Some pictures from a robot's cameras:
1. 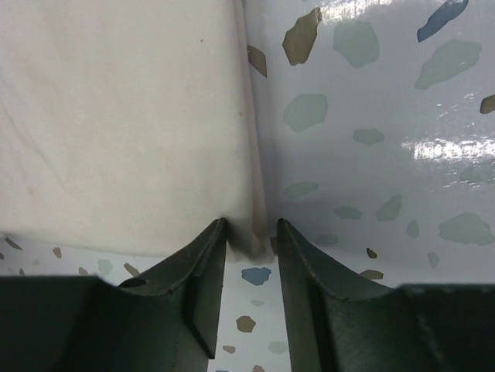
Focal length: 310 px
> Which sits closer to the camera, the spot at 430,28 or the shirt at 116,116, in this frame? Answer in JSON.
{"estimate": "spot at 430,28"}
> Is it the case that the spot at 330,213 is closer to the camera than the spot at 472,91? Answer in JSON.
{"estimate": false}
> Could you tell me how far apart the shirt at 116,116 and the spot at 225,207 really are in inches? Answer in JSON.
{"estimate_in": 2.8}
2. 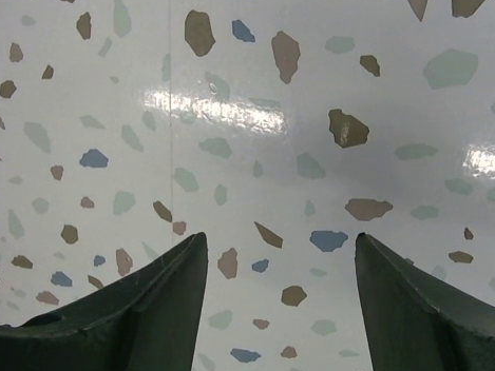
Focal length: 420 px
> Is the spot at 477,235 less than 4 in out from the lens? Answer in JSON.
{"estimate": false}
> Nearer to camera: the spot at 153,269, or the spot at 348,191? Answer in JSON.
{"estimate": "spot at 153,269"}
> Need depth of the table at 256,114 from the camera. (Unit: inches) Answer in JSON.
{"estimate_in": 7.5}
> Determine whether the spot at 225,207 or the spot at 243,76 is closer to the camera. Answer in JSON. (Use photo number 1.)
{"estimate": "spot at 243,76"}
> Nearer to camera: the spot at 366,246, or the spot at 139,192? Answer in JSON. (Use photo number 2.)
{"estimate": "spot at 366,246"}
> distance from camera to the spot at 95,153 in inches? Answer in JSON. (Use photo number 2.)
{"estimate_in": 9.2}
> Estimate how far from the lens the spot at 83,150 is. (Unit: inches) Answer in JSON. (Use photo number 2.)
{"estimate_in": 9.3}
